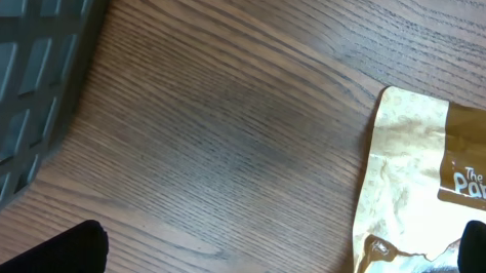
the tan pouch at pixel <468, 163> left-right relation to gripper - Right
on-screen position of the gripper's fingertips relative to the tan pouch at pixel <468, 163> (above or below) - Below
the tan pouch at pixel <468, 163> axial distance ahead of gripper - 10 centimeters
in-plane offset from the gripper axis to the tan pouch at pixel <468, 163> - Right 12 centimeters / down 4 centimeters
